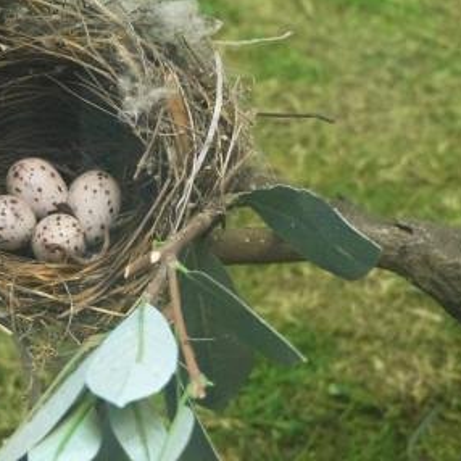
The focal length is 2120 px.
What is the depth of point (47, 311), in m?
0.652
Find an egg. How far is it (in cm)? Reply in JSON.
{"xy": [95, 203], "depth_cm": 73.2}
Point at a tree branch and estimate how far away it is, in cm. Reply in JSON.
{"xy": [413, 258], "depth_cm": 66.9}
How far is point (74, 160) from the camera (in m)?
0.782
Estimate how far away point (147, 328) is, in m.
0.539
